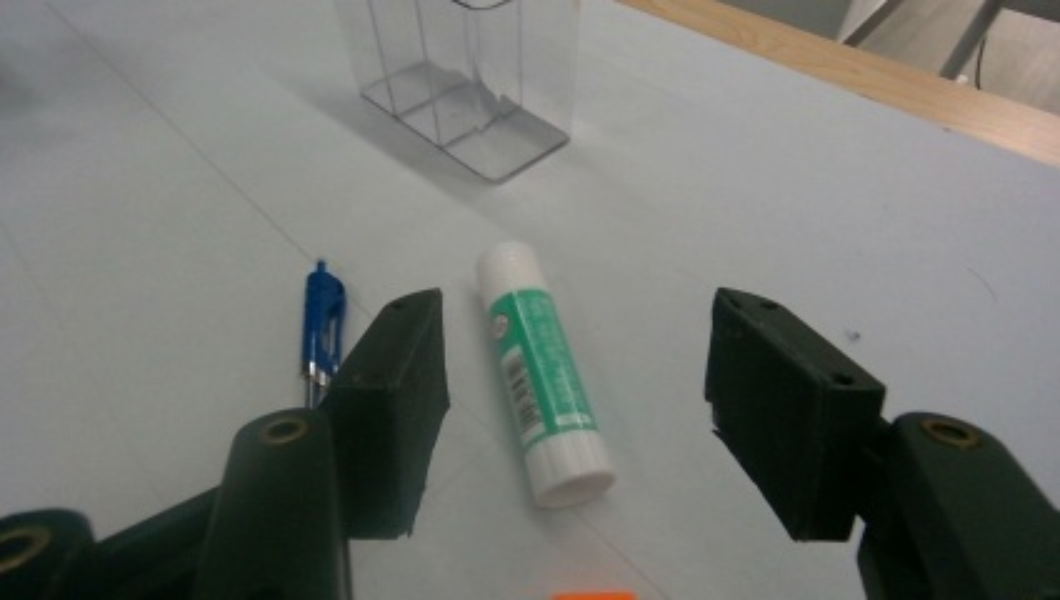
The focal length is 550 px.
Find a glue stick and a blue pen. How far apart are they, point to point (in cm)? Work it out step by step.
Glue stick: at (563, 453), depth ~ 16.0 cm
Blue pen: at (326, 293), depth ~ 21.9 cm
Gap across the image ~ 10.3 cm
Depth gap = 21.9 - 16.0 = 5.9 cm
Straight-line distance = sqrt(gap across the image**2 + depth gap**2) = sqrt(10.3**2 + 5.9**2) = 11.9 cm
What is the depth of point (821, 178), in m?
0.27
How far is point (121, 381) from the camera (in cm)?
20.5
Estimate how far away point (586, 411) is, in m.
0.17
